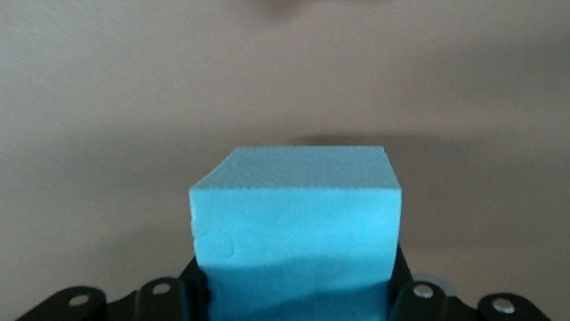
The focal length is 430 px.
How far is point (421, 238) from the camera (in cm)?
21.5
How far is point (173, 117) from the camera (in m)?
0.206
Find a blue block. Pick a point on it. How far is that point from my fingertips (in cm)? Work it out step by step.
Where the fingertips would meet: pixel (304, 263), depth ~ 16.4 cm
Blue block: pixel (297, 223), depth ~ 12.0 cm
Ahead = object depth - fingertip depth = 12.0 - 16.4 = -4.4 cm
Right of the fingertips ~ 0.1 cm
Down from the fingertips ~ -2.8 cm
Distance = sqrt(ahead**2 + right**2 + down**2) = sqrt((-4.4)**2 + 0.1**2 + (-2.8)**2) = 5.2 cm
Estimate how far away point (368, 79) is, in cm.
20.3
